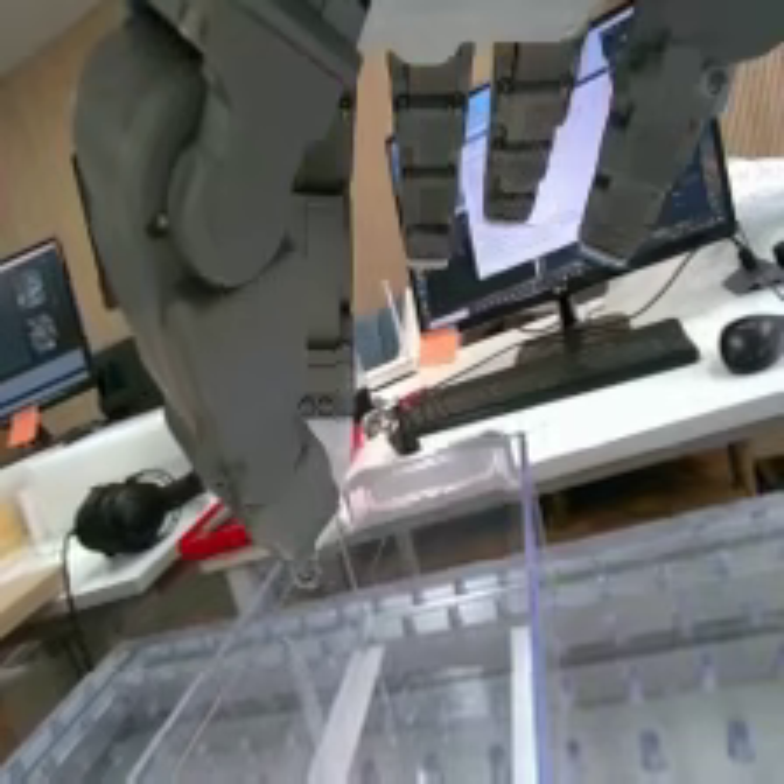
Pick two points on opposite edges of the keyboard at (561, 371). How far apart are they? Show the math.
Physical size ≈ 41.8 cm
Opposite edges: (402, 422), (685, 333)
Size in pixels = √((685 - 402)² + (422 - 333)²) = 297 px
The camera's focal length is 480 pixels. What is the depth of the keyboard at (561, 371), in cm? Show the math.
Depth = focal length × physical size / size in pixels = 480 × 41.8 / 297 = 67.6 cm
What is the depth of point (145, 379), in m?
1.02
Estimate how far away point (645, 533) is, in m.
0.24
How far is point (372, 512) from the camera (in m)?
0.24
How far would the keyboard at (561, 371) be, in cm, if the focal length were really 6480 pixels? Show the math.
Depth = focal length × physical size / size in pixels = 6480 × 41.8 / 297 = 912.0 cm
